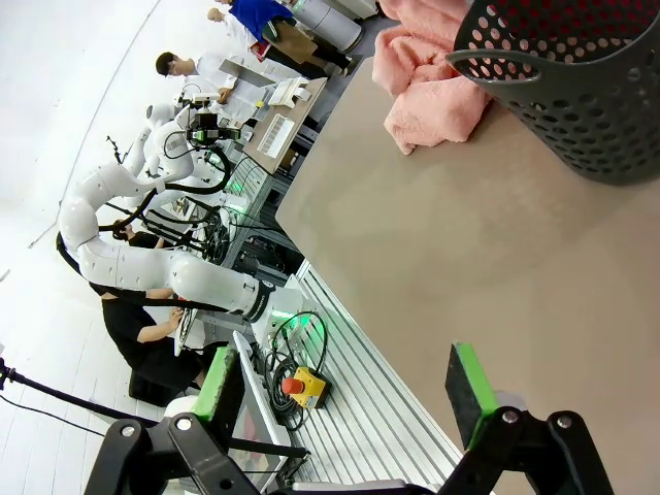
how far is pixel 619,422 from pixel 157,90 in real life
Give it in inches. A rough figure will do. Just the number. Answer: 163
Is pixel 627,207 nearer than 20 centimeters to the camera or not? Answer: No.
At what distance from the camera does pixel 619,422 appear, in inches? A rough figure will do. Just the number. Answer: 10
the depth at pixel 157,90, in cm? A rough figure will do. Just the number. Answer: 331
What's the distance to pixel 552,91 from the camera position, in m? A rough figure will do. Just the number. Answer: 0.23
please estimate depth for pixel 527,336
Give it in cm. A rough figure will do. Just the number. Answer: 37
